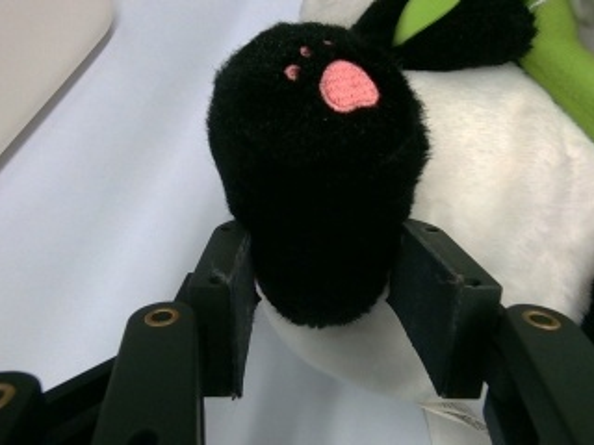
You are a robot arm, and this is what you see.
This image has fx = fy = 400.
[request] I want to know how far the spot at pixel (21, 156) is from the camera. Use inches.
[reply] 9.1 in
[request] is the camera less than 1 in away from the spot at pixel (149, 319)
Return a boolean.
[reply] false
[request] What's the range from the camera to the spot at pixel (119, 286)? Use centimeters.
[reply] 20.1 cm
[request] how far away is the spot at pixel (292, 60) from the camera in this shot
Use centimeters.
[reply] 7.9 cm
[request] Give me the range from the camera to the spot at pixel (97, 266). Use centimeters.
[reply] 20.6 cm
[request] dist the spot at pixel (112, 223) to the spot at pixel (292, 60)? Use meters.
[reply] 0.172 m
